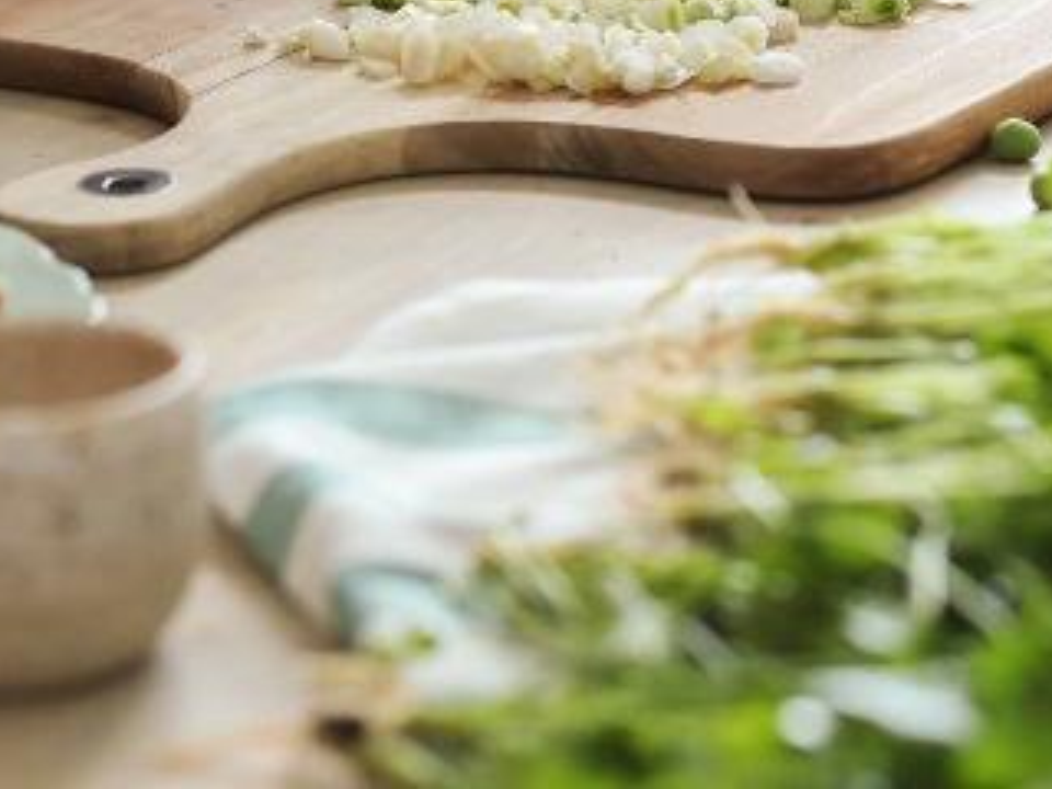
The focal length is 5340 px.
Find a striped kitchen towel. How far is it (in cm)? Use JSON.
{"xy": [442, 452], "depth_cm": 122.2}
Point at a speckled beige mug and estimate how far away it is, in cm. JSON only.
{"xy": [8, 494], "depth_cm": 112.7}
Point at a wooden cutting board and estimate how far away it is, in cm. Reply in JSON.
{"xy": [346, 123], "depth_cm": 146.0}
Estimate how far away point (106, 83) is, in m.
1.536
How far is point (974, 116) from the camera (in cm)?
146.4
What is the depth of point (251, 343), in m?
1.340
